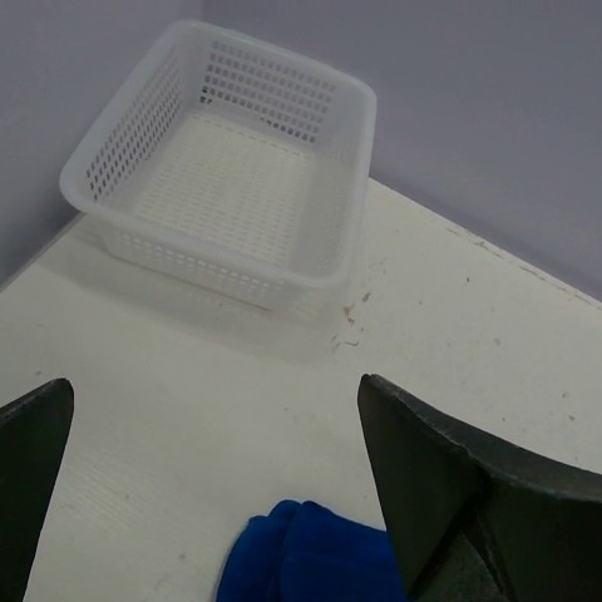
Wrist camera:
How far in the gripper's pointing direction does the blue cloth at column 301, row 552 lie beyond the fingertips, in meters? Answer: 0.028 m more.
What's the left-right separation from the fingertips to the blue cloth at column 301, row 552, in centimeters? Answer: From here, 5.3 cm right.
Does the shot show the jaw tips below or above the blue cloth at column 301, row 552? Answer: The jaw tips appear above the blue cloth at column 301, row 552 in the shot.
